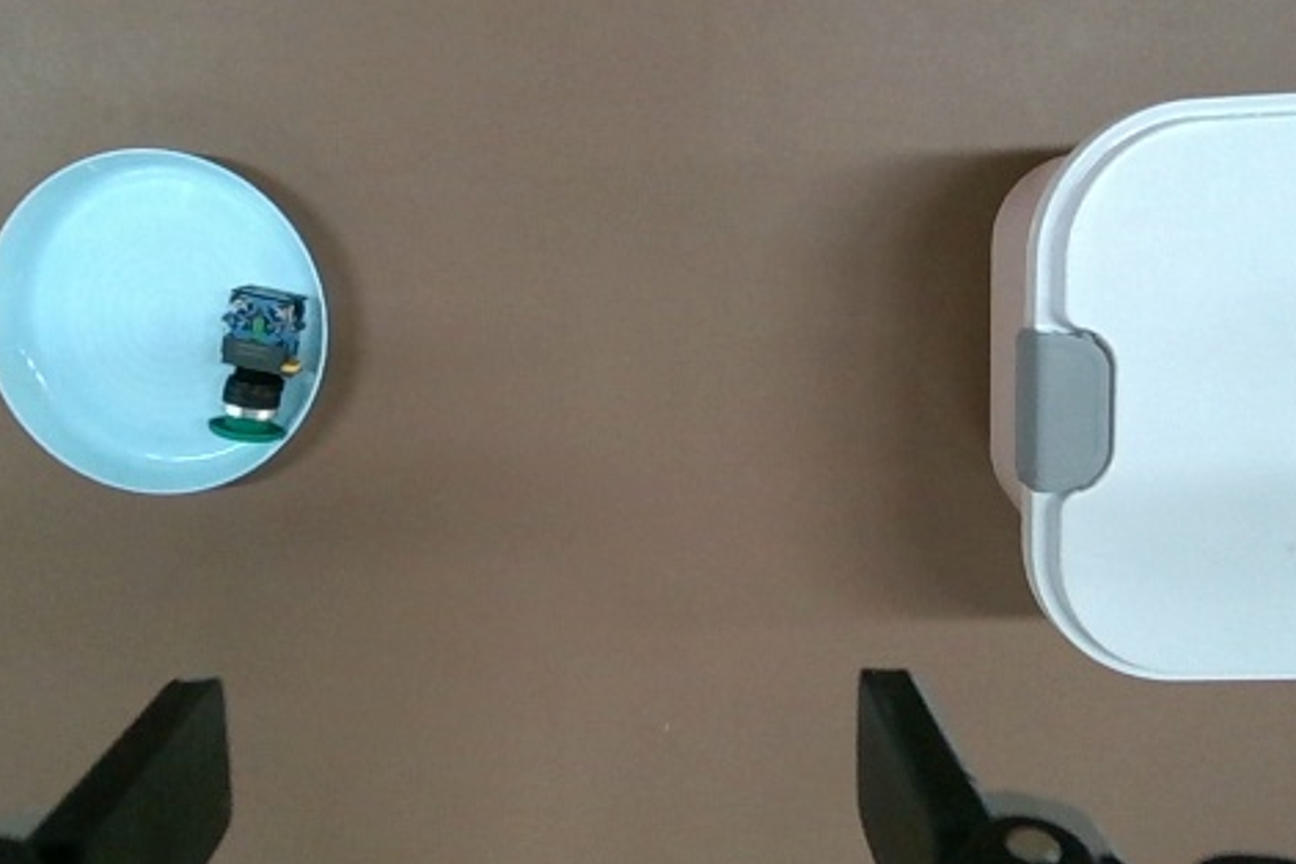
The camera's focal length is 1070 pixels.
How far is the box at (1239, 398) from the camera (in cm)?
43.1
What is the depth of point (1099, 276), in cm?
41.2
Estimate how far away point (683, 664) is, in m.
0.596
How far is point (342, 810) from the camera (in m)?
0.613
